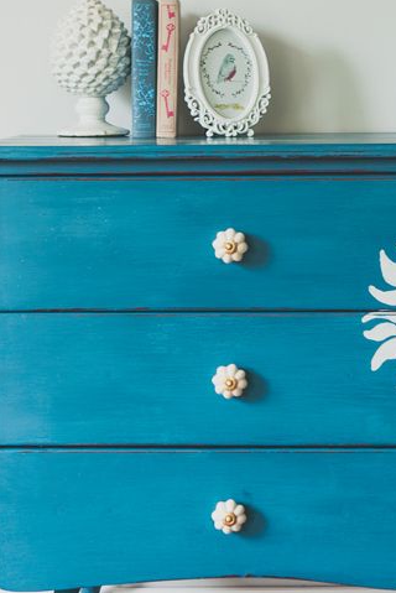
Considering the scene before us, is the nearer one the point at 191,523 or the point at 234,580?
the point at 191,523

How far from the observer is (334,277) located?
4.87 ft

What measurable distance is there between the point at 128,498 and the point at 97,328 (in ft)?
0.84

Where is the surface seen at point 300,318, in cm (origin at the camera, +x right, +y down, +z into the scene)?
(15, 3, 150)

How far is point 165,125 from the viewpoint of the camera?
67.5 inches

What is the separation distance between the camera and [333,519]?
1.52 metres

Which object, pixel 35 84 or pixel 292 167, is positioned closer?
pixel 292 167

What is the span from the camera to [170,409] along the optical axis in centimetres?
152

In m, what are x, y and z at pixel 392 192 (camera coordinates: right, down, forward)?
(0.29, -0.15, 1.46)

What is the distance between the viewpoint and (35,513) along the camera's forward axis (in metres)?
1.56

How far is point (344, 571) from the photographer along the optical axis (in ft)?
5.02

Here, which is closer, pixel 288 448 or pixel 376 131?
pixel 288 448

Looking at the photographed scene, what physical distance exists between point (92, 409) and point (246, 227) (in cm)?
35

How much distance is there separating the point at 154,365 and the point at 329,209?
1.14 feet

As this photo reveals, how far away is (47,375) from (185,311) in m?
0.22

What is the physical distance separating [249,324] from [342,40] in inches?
26.4

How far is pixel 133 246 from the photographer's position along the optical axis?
58.9 inches

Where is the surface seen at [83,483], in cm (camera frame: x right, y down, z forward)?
(-17, 27, 154)

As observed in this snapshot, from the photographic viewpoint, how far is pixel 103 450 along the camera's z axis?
1.54m

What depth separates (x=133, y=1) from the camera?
1688mm

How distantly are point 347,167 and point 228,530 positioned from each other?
1.83 ft
